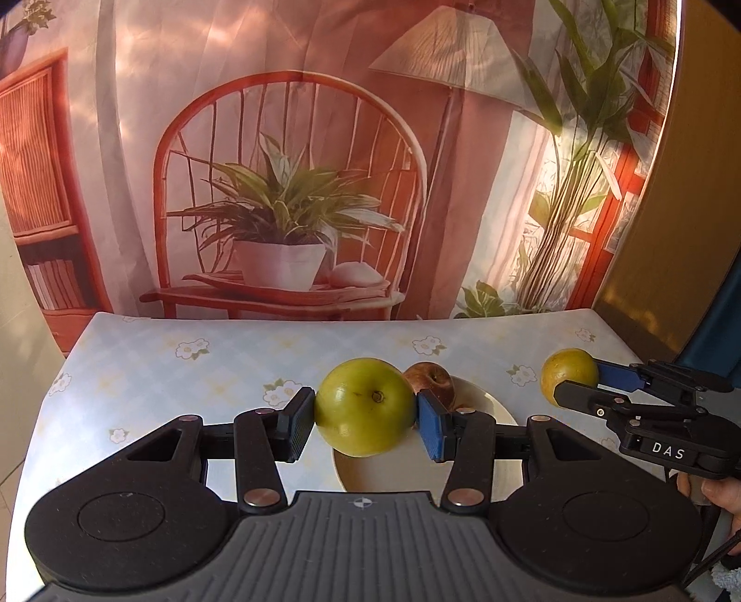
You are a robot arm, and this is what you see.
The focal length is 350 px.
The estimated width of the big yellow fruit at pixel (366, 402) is 4.0 cm.
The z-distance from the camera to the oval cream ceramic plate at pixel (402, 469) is 30.4 cm.
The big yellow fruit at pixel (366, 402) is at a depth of 13.1 cm.
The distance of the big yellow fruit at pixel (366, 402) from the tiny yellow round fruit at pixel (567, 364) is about 16.6 cm.
